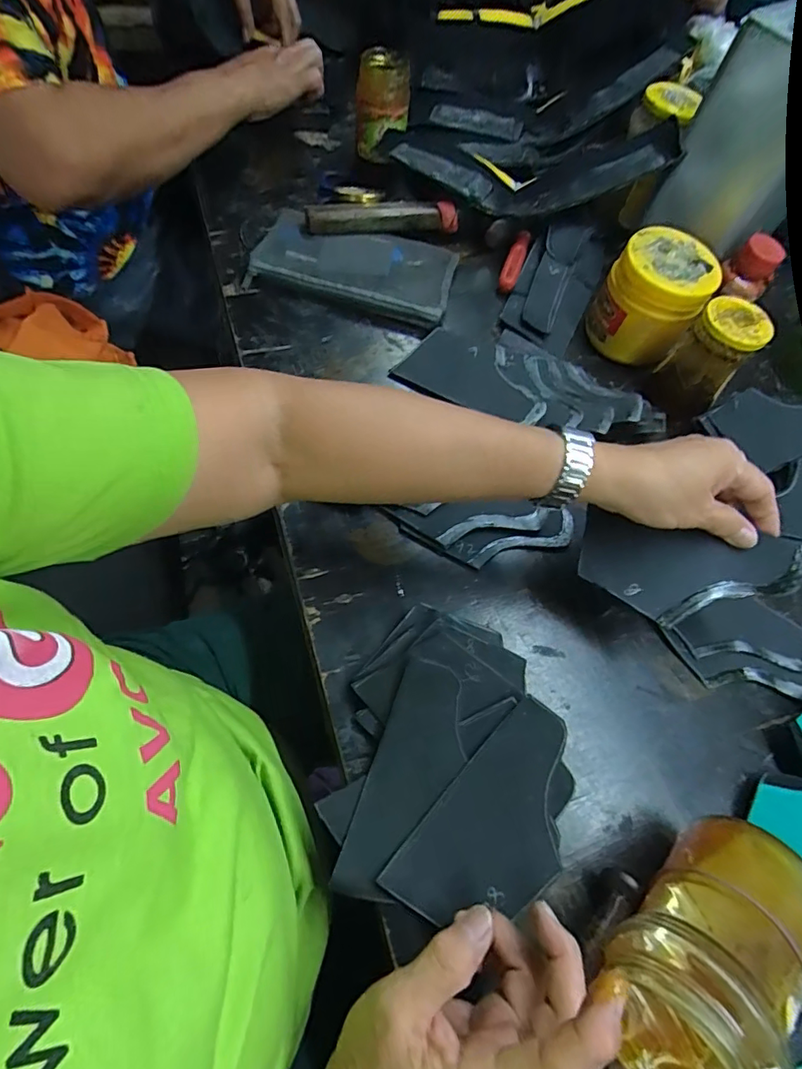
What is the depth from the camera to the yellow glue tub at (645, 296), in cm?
50.0
